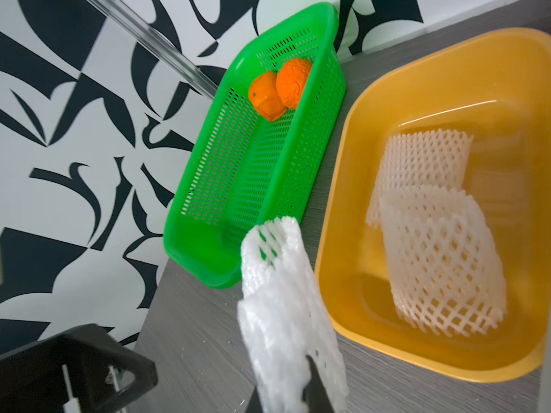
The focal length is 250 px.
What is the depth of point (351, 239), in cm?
26.2
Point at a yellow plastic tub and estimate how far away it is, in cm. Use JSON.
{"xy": [488, 88], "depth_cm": 23.0}
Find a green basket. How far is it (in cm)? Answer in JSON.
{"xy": [255, 159], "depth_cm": 48.8}
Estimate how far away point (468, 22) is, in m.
0.286
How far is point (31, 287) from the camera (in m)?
0.525
